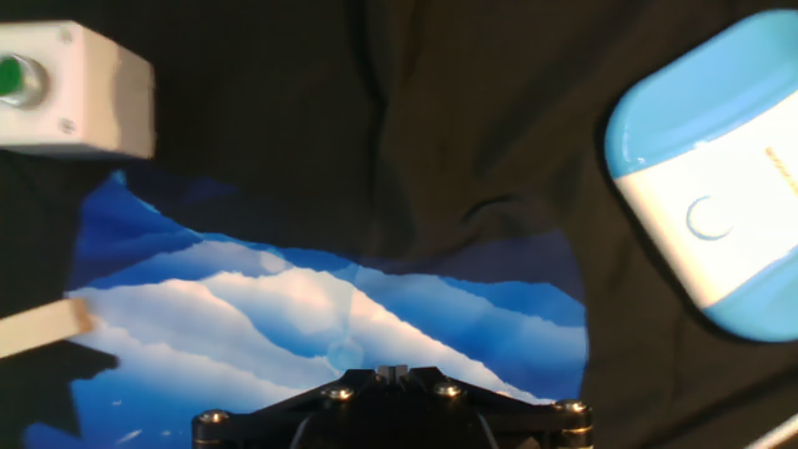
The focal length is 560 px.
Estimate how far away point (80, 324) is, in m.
0.393
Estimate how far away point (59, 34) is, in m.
0.330
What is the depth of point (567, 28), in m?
0.357
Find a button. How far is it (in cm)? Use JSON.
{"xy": [711, 225], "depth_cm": 31.5}
